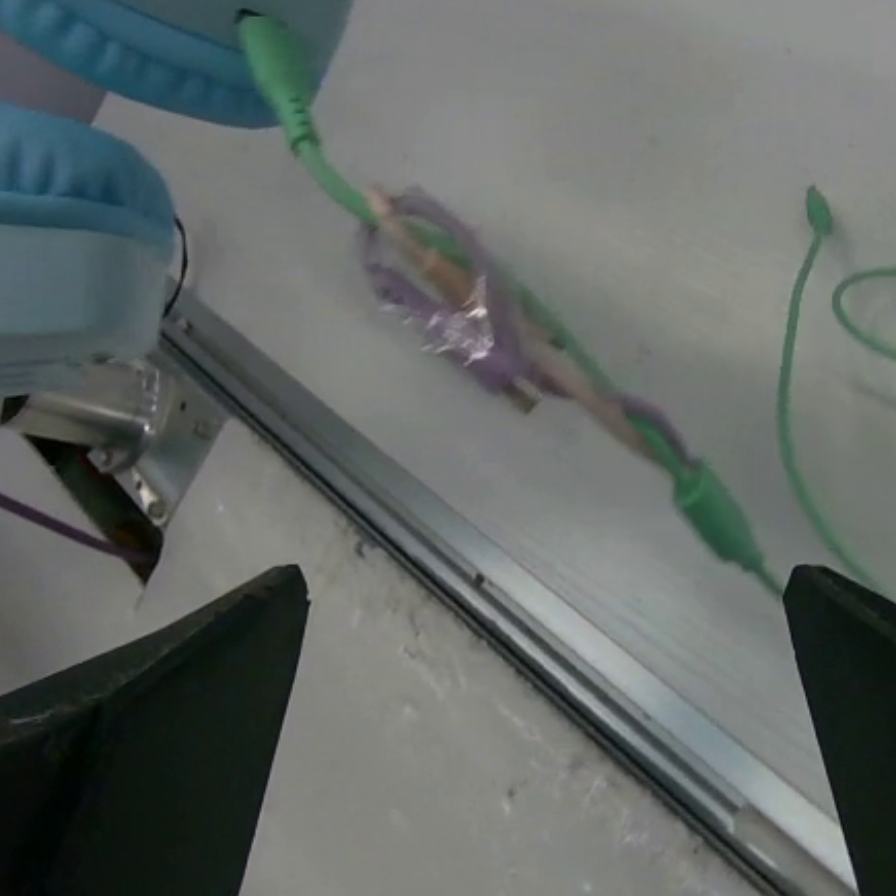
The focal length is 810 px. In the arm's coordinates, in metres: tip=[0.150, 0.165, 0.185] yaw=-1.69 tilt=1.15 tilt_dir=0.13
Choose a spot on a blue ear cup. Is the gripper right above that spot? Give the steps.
Blue ear cup: at (120, 48)
Going straight down, the gripper lands at: (793, 618)
Offset right in the picture ≈ -0.062 m
Offset up in the picture ≈ 0.100 m
Picture right, in the arm's axes = (cos(yaw), sin(yaw)) = (cos(-1.69), sin(-1.69)) = (-0.119, -0.993)
Picture up, in the arm's axes = (-sin(yaw), cos(yaw)) = (0.993, -0.119)
Move = offset right × picture right + offset up × picture up = -0.062 × (-0.119, -0.993) + 0.100 × (0.993, -0.119) = (0.107, 0.050) m
Goal = tip + move = (0.150, 0.165) + (0.107, 0.050) = (0.257, 0.215) m
Distance to move = √(0.107² + 0.050²) = 0.118 m
Lined up (within 0.02 m)? 0.118 ≥ 0.02, so no
